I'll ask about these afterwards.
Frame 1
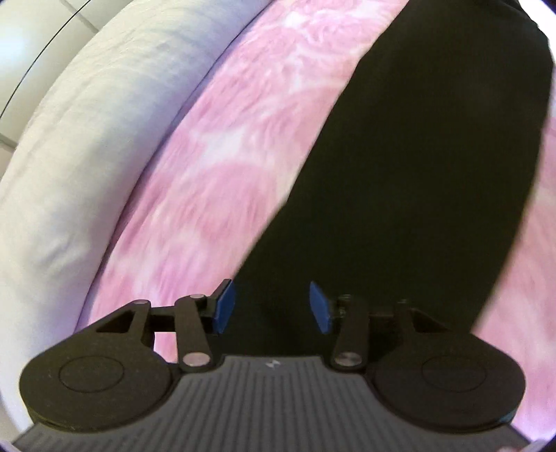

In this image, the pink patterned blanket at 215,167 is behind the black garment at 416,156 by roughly 9.0 cm.
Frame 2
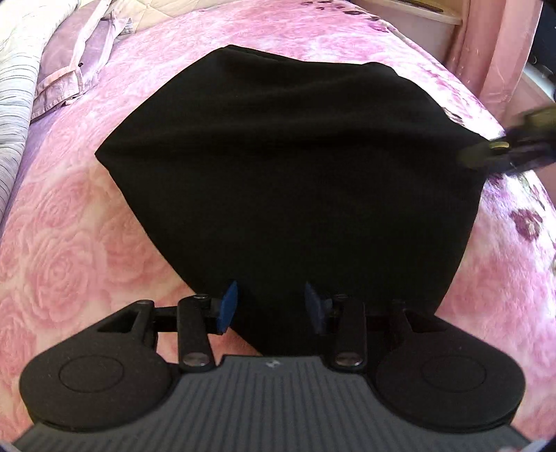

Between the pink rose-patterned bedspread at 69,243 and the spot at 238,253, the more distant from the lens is the pink rose-patterned bedspread at 69,243.
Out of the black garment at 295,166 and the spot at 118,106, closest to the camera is the black garment at 295,166.
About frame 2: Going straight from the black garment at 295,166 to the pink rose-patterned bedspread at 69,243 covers 23.4 cm.
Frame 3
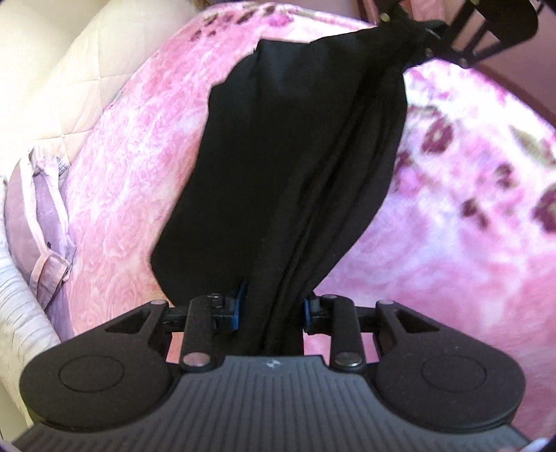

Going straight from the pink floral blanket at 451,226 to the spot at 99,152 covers 74.4 cm.
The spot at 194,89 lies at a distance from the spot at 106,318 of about 42.5 cm.
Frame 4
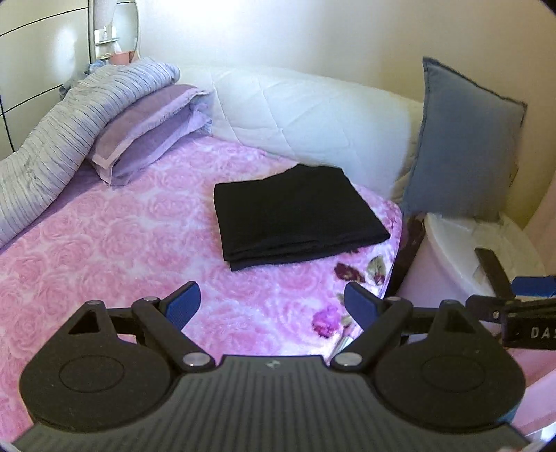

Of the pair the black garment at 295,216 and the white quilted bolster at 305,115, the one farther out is the white quilted bolster.
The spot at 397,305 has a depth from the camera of 9.1 cm.
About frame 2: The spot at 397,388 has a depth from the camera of 4.8 cm.
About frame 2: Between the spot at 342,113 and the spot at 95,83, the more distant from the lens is the spot at 95,83.
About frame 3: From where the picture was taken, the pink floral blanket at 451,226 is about 19.1 cm away.
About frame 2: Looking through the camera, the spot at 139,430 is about 3.5 cm away.
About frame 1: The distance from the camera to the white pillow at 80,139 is 25.7 cm.
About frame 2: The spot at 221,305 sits 10.1 cm from the camera.
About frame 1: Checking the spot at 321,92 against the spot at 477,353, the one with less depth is the spot at 477,353.
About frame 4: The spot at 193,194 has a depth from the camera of 65.2 cm.
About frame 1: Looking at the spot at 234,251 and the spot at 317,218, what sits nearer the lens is the spot at 317,218.
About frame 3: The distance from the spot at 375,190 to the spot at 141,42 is 79.1 cm.
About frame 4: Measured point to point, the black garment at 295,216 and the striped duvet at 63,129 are 74.1 cm apart.
